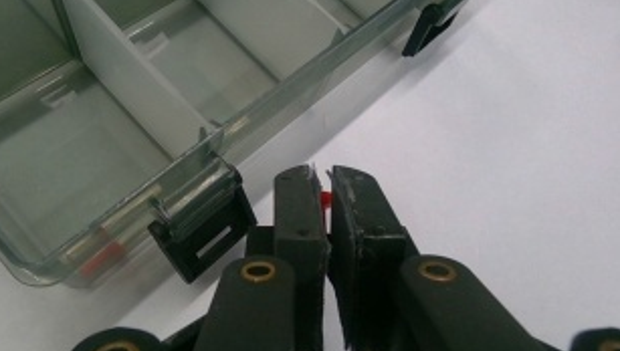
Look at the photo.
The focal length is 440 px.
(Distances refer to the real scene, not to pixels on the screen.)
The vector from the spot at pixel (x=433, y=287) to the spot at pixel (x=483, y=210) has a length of 11 cm.
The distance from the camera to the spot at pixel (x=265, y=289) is 6 cm.
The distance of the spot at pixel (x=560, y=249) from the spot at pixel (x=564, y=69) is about 8 cm.
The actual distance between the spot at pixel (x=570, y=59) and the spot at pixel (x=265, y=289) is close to 20 cm.
